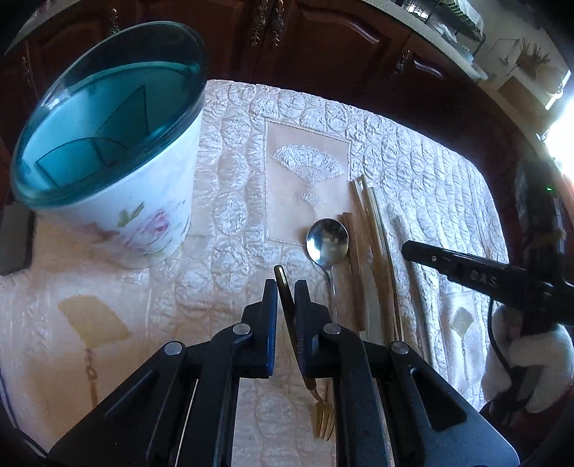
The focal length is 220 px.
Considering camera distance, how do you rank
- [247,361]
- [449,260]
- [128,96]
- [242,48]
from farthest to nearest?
[242,48]
[449,260]
[128,96]
[247,361]

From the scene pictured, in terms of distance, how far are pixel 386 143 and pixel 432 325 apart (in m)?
0.227

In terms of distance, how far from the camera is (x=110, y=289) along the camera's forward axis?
5.04 inches

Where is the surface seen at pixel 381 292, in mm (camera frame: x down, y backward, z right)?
(53, -185, 90)

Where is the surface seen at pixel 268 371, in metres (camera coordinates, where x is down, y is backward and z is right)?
(0.048, -0.066, -0.005)

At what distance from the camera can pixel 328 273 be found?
0.607 feet

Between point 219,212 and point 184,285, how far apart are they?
6.8 centimetres

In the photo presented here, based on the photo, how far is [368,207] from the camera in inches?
8.97

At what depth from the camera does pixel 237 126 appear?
0.203 m

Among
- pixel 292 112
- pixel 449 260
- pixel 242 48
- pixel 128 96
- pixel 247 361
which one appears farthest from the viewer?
pixel 242 48

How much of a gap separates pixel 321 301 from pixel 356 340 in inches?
3.95

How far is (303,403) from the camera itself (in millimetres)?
129

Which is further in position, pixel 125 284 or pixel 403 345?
pixel 125 284

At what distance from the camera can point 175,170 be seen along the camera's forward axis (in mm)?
87

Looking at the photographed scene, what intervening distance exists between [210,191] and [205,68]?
12.2cm

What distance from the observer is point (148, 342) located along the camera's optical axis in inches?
4.74

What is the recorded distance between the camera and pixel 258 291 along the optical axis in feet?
0.530

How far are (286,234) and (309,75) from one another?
22.70 inches

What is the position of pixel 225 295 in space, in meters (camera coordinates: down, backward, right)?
(0.044, -0.153, -0.042)

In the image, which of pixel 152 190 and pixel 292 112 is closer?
pixel 152 190

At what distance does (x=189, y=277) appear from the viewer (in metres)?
0.152

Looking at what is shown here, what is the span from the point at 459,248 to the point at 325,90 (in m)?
0.583
